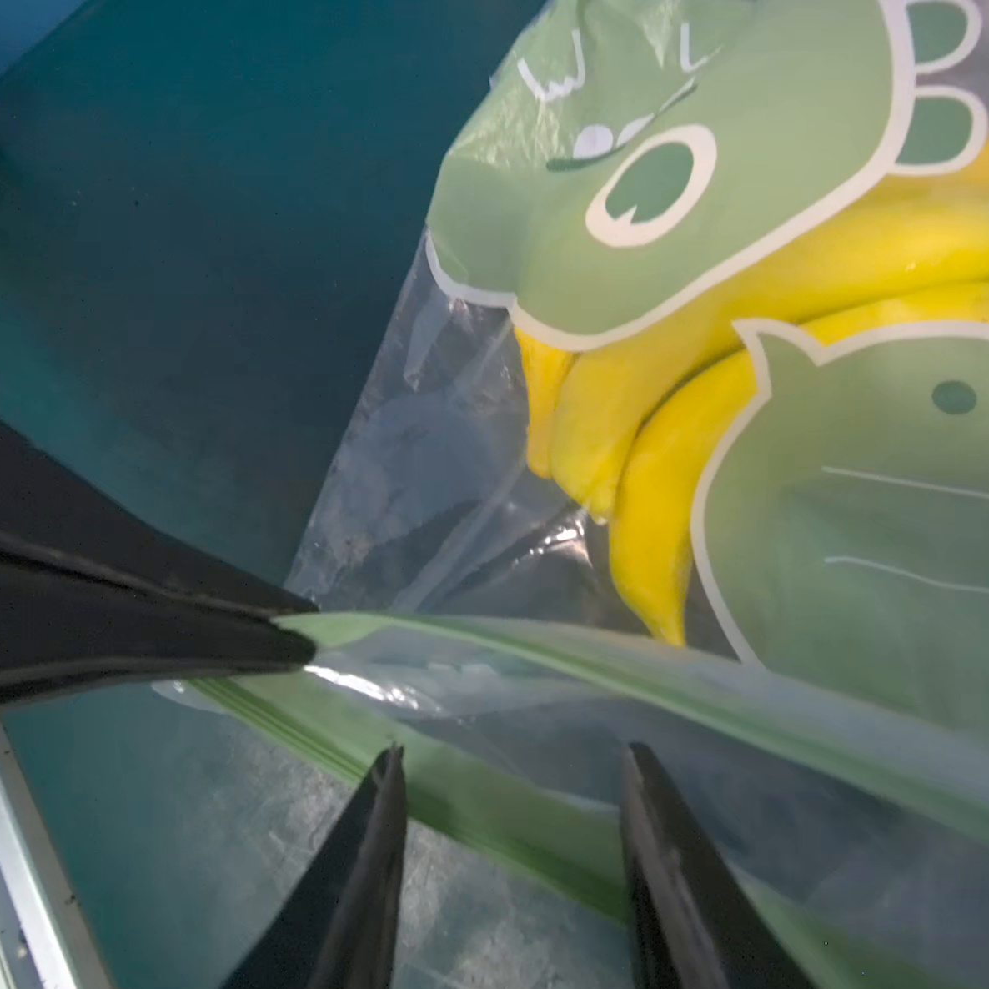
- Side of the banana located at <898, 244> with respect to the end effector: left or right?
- I'm going with right.
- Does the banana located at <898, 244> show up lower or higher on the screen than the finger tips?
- In the picture, the banana located at <898, 244> appears higher than the finger tips.
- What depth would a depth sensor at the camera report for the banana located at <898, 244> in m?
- Around 0.139 m.
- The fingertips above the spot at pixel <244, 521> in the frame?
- No.
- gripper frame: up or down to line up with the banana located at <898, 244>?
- Move up.
